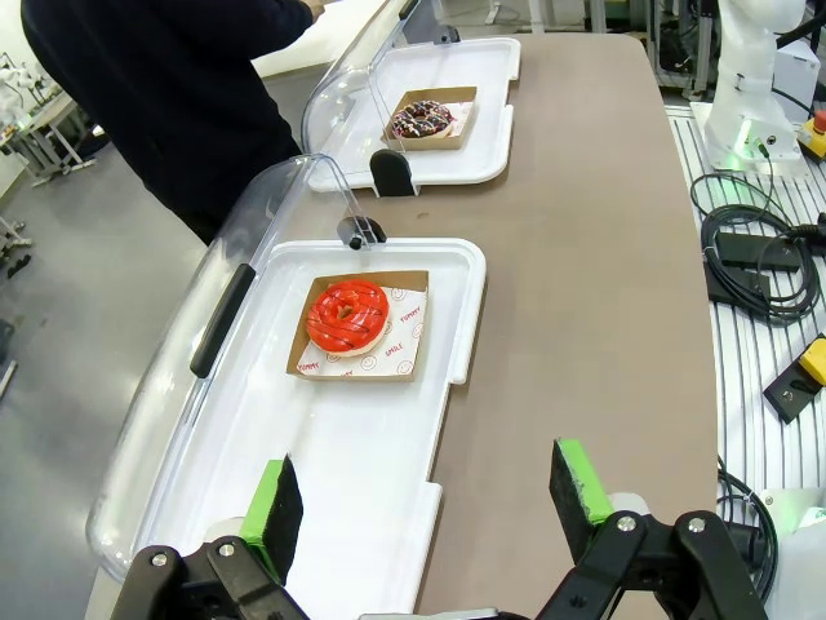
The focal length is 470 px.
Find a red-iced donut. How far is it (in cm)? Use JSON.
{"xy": [349, 315], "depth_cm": 50.1}
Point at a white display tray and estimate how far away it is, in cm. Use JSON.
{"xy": [359, 439], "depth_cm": 44.9}
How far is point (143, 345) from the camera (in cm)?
195.3
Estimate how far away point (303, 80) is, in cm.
115.2
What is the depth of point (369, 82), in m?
0.526
